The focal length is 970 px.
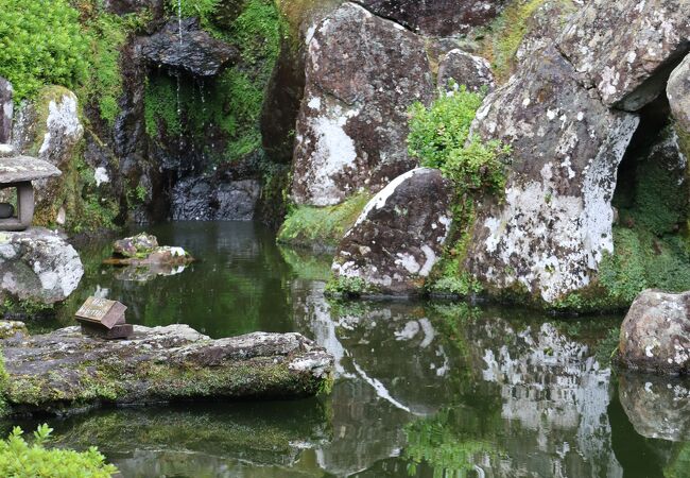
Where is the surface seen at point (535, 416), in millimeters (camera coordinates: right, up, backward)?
(1796, -1676, -9125)

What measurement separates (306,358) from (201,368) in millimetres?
1024

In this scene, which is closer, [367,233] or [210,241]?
[367,233]

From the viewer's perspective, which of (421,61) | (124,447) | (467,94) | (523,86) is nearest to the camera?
(124,447)

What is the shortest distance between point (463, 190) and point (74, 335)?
6977 mm

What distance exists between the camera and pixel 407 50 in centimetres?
2111

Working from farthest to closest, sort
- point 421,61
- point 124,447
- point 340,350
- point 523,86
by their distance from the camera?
point 421,61
point 523,86
point 340,350
point 124,447

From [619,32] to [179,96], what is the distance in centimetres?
1646

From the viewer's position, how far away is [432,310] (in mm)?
14117

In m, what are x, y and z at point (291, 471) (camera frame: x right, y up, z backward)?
(-0.43, -1.86, -7.75)

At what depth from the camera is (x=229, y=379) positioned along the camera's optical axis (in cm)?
933

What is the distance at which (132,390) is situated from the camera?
30.7ft

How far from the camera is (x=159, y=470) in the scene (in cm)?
774

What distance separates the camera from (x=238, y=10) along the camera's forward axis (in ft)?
87.8

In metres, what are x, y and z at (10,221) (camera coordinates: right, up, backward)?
(-4.77, 0.25, -13.79)

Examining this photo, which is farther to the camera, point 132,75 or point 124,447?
point 132,75

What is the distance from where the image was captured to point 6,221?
45.2 ft

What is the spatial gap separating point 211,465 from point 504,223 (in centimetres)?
762

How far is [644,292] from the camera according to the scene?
1088cm

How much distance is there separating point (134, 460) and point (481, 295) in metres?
7.76

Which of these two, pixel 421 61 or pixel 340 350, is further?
pixel 421 61

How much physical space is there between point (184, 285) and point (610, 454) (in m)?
9.61

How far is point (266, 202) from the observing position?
26.1 meters
